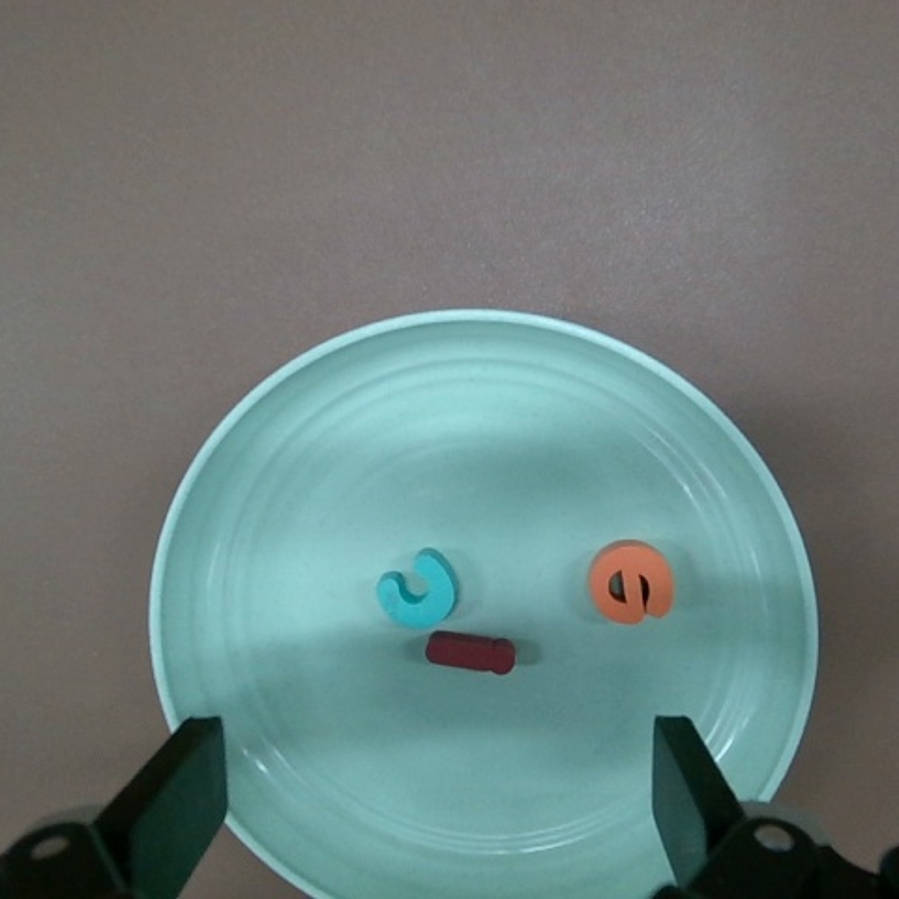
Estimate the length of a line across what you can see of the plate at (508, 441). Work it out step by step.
True span ≈ 19.4 cm
Opposite edges: (152, 604), (813, 604)
Apparent span = 813 - 152 = 661 px
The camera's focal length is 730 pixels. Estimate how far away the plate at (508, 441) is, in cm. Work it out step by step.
Distance from the camera = focal length × true span / apparent span = 730 × 19.4 / 661 = 21.4 cm
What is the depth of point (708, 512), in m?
0.219
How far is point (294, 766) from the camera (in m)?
0.241
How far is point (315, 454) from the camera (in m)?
0.227
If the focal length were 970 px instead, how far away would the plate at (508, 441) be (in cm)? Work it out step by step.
Distance from the camera = focal length × true span / apparent span = 970 × 19.4 / 661 = 28.5 cm
